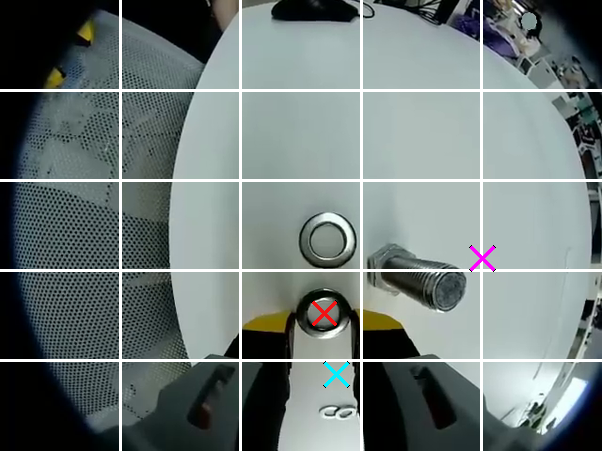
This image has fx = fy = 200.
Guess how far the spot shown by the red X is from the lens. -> Along the camera's viewing axis, the spot shown by the red X is 12.4 cm out.
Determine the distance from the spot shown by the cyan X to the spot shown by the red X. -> The actual distance between the spot shown by the cyan X and the spot shown by the red X is close to 5.7 cm.
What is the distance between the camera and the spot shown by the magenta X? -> The spot shown by the magenta X has a depth from the camera of 12.5 cm.
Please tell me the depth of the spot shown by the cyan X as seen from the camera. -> Looking through the camera, the spot shown by the cyan X is about 12.1 cm away.
